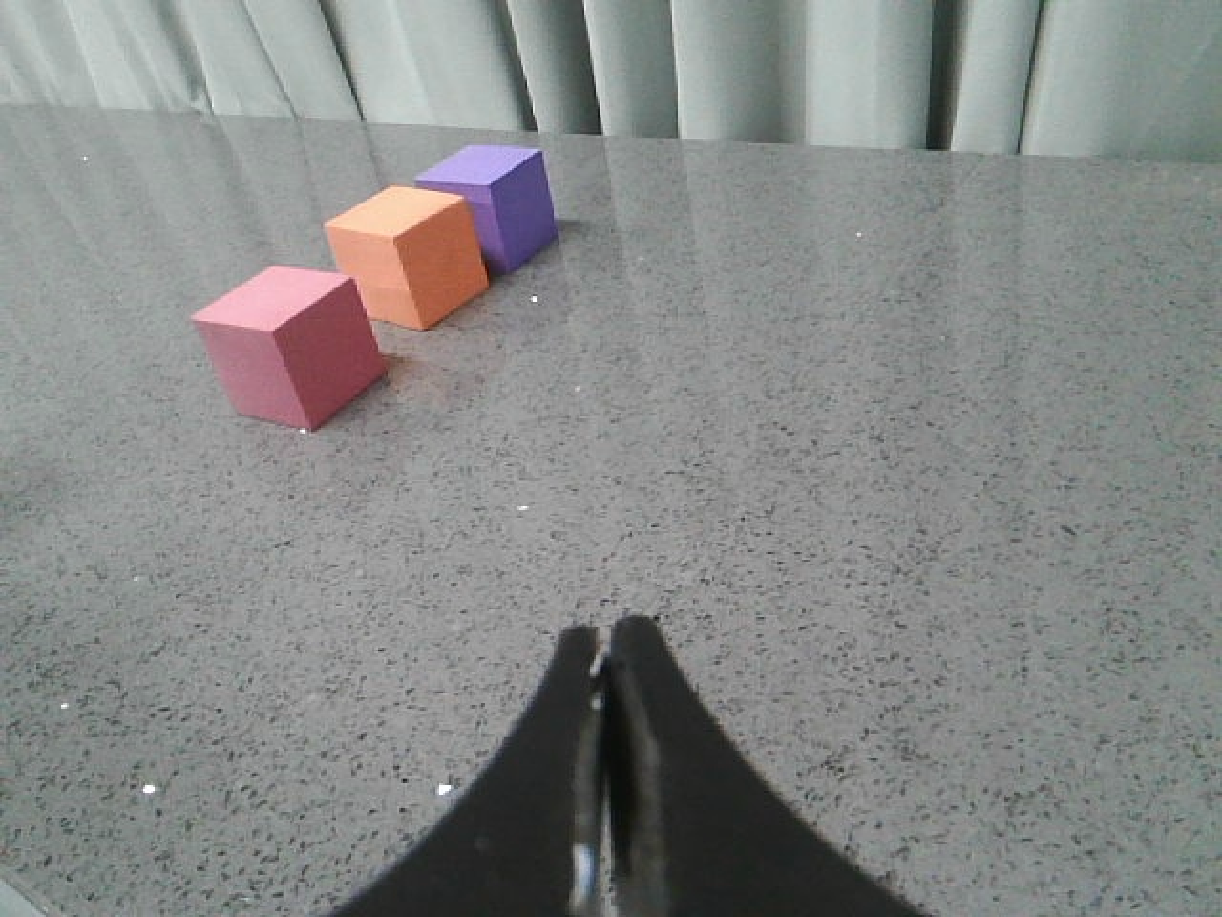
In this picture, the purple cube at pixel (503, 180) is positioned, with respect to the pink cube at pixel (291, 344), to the right.
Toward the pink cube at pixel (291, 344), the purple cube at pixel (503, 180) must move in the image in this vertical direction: down.
